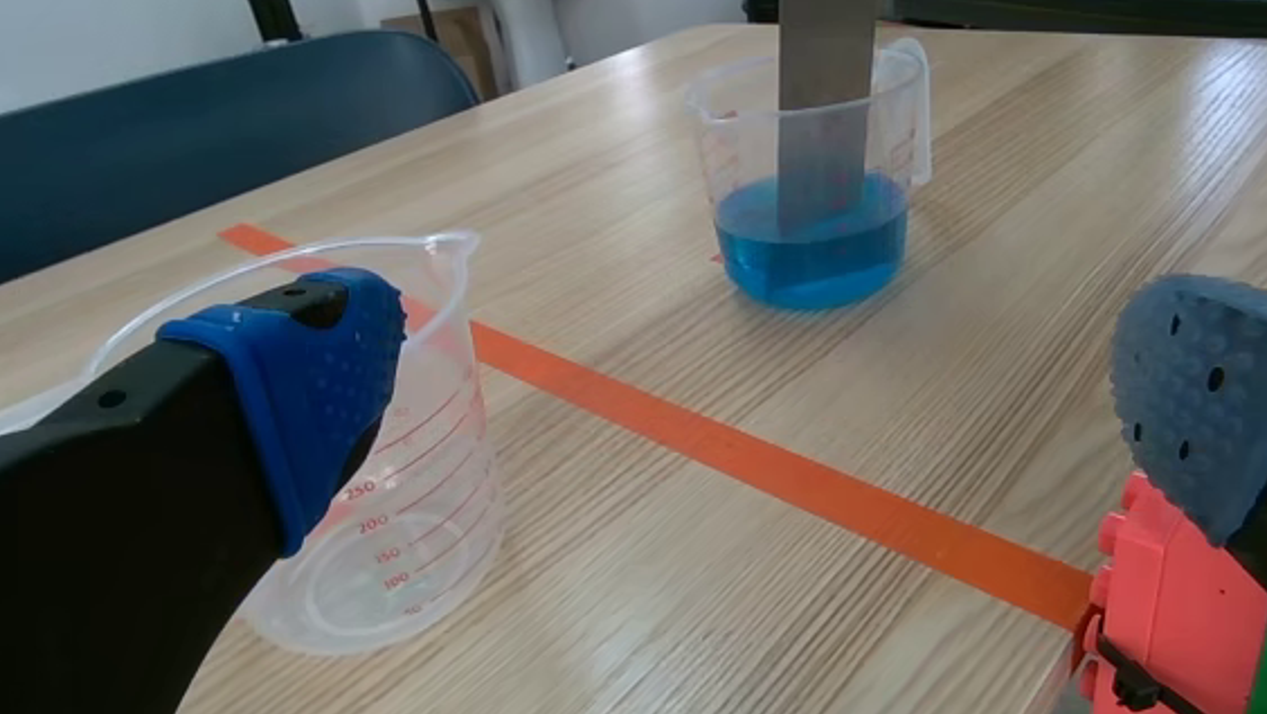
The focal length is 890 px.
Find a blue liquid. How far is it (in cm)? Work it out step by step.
Position in the image: (833, 262)
Edges: (722, 248), (906, 236)
Span in pixels = √((906 - 722)² + (248 - 236)²) = 184 px
True span ≈ 7.4 cm
Depth = focal length · true span / span in pixels = 890 · 7.4 / 184 = 35.8 cm
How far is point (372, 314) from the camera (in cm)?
10.5
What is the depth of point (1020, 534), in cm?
23.6
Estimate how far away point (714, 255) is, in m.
0.419
